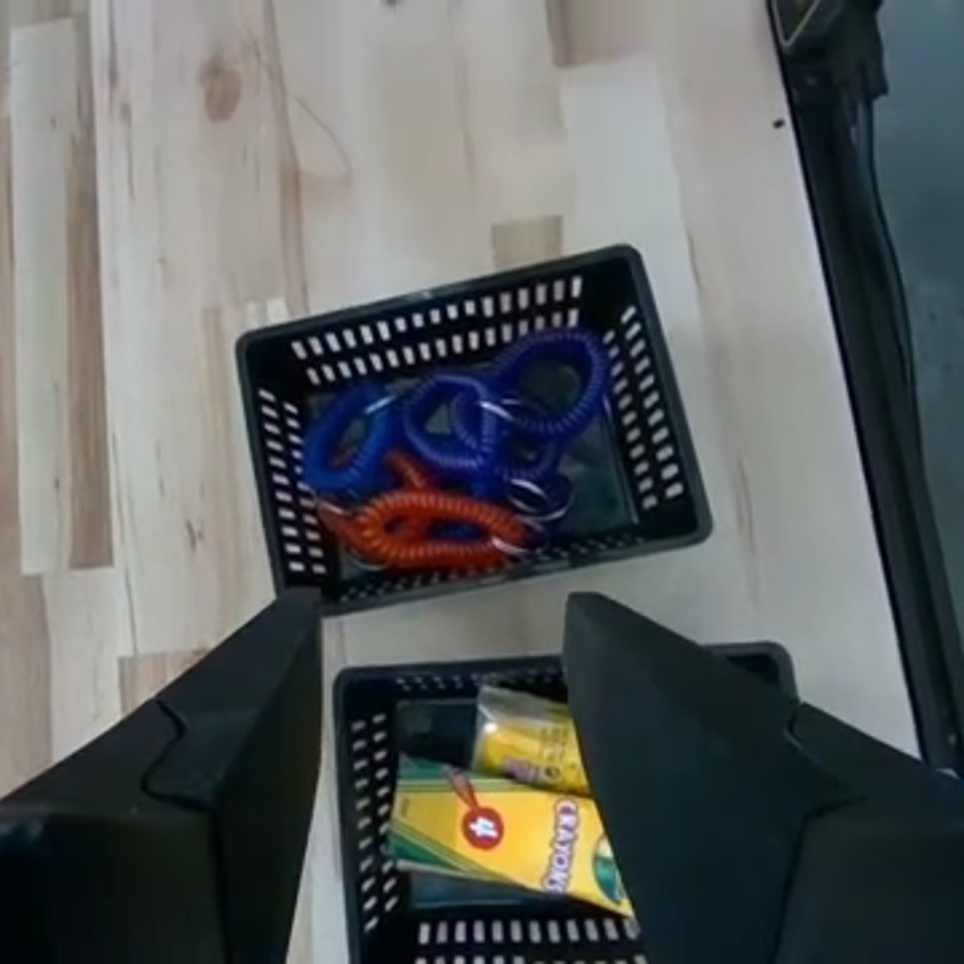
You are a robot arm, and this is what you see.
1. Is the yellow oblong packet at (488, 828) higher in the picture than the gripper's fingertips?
no
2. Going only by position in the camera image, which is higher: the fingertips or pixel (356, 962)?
the fingertips
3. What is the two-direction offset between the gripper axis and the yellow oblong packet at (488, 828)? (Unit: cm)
3.6 right, then 16.8 down
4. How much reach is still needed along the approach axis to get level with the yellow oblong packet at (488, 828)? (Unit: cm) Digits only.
15.8
